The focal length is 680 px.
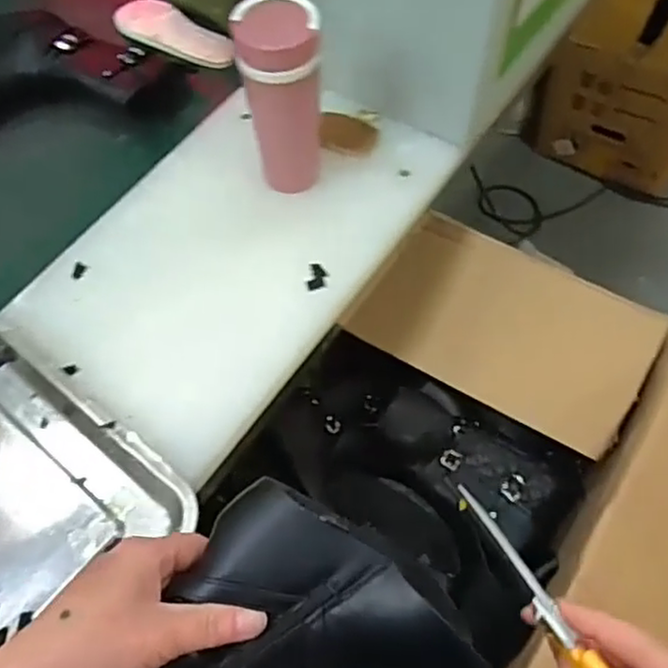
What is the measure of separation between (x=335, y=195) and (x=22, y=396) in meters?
0.333

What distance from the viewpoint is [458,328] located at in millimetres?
778

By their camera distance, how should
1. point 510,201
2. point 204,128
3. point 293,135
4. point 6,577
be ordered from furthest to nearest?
point 510,201 → point 204,128 → point 293,135 → point 6,577

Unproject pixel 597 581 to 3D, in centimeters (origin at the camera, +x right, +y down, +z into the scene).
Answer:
(22.8, 21.5, 59.4)

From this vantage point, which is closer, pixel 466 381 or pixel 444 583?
pixel 444 583

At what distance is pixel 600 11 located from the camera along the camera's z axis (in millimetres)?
1497

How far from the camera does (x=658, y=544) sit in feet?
2.120

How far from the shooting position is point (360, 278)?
614 millimetres

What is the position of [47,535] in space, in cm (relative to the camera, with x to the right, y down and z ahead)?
(-21.2, 14.9, 50.0)

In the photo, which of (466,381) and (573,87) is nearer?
(466,381)

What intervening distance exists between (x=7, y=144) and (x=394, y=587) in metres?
0.717

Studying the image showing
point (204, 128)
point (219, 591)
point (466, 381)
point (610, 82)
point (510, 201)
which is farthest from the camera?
point (510, 201)

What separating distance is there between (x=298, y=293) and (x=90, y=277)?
0.191 metres

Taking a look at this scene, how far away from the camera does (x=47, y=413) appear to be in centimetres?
55.3

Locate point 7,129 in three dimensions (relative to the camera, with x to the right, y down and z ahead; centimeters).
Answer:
(-38.2, -24.0, 80.0)

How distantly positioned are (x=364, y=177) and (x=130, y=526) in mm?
383

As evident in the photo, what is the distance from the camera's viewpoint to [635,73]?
1.411m

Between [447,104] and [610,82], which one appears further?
[610,82]

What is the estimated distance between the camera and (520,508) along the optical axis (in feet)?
2.340

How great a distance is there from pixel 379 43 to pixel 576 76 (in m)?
0.958

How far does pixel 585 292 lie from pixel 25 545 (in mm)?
601

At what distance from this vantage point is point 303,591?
329 millimetres

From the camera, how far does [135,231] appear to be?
650 mm
